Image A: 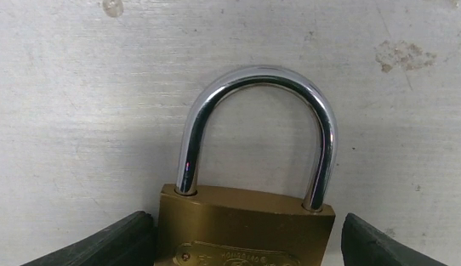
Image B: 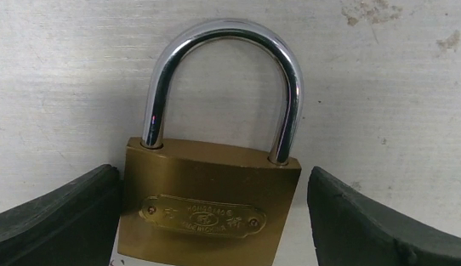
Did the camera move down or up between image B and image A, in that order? Up
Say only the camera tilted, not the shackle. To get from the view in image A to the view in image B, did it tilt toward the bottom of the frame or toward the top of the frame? Toward the bottom of the frame
